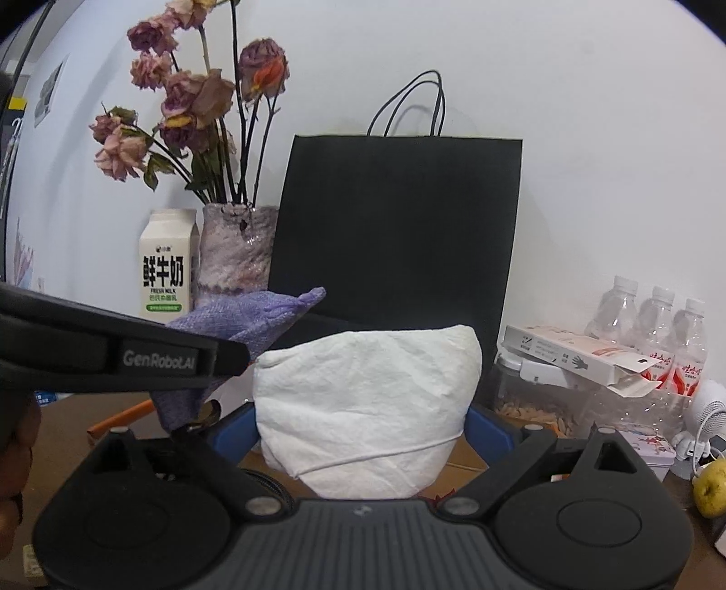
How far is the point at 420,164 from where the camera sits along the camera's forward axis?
0.287m

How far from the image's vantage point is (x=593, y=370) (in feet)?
0.778

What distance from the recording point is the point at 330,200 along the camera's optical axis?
328mm

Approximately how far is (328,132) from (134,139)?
267 mm

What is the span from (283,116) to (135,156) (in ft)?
0.773

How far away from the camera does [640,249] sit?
30.9 cm

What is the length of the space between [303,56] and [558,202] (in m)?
0.438

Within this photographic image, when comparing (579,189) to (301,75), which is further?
(301,75)

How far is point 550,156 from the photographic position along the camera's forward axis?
329 millimetres

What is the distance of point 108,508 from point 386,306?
29.5 cm

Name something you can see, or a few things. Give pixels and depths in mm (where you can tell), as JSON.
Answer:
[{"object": "yellow fruit", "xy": [713, 486]}, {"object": "white bag", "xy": [368, 409], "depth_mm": 130}]

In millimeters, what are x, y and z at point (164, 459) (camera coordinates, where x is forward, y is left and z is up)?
(73, 53, -35)

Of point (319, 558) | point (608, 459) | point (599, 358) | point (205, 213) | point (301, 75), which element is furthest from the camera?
point (301, 75)

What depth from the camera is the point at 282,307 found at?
188 mm

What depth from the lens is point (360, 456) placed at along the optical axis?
122mm

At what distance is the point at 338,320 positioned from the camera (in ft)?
1.130

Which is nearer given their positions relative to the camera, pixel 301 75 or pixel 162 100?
pixel 301 75

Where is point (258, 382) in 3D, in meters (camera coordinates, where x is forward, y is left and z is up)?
(0.135, 0.044, -0.023)
